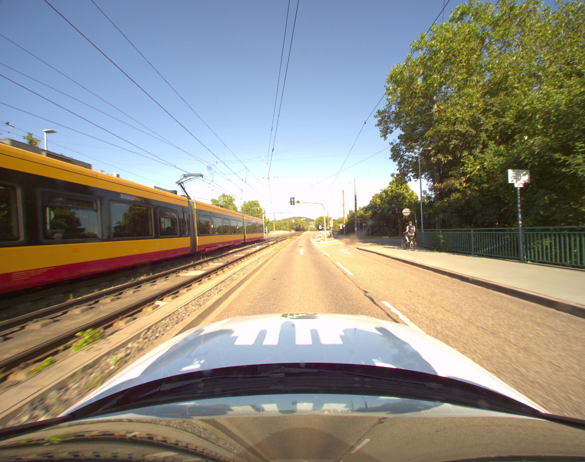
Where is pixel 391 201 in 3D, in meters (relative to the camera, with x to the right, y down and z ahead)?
(18.07, -5.38, 41.65)

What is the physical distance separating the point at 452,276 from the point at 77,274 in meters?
10.9

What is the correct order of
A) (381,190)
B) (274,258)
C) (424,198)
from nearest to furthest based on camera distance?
(274,258), (424,198), (381,190)

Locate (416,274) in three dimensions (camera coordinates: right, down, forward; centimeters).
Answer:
(406, 149, 742)

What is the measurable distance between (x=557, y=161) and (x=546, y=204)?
59.3 inches

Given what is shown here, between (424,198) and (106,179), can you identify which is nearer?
(106,179)

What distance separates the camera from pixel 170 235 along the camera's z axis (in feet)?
32.5

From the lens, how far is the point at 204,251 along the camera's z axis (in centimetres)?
1423

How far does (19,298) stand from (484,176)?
18891 mm

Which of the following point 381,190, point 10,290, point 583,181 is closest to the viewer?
point 10,290

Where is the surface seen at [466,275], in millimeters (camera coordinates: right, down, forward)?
(4972, 1337, 6422)

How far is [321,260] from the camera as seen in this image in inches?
444

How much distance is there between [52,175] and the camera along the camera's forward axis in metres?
5.31

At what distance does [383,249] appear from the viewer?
15.1 m

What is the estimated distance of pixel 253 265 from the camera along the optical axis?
28.8 ft

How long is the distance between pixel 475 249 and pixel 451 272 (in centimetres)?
782

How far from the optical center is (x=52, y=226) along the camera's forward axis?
211 inches

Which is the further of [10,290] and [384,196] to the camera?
[384,196]

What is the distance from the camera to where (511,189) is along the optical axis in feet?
31.3

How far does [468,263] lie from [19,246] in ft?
42.5

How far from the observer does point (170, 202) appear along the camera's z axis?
10.1 meters

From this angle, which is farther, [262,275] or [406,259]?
[406,259]

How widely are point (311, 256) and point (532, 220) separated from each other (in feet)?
31.9
